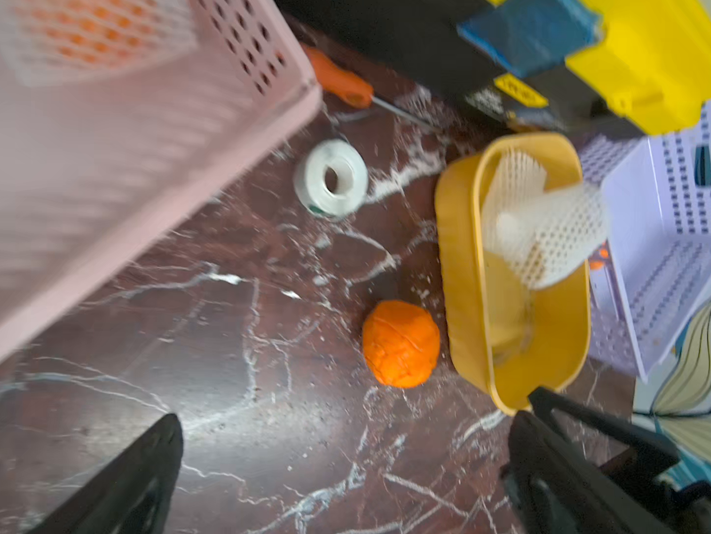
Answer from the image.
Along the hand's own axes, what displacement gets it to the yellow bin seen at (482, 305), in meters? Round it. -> The hand-frame displacement from the fingertips to the yellow bin seen at (482, 305) is 0.12 metres to the right, 0.09 metres down and 0.17 metres forward.
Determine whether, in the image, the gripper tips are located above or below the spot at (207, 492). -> The gripper tips appear above the spot at (207, 492) in the image.
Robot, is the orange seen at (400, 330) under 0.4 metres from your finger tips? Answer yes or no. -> yes
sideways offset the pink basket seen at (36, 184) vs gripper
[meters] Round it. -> Close to 0.18 metres to the left.
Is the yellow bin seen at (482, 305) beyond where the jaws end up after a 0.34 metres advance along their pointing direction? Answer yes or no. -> no
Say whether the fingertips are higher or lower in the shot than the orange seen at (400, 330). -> In the shot, the fingertips appear lower than the orange seen at (400, 330).
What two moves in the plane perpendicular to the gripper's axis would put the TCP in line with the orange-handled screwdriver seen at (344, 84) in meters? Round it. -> Go 0.00 metres to the left and 0.07 metres up.
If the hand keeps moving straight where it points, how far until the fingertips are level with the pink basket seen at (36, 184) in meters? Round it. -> Something like 0.13 metres.
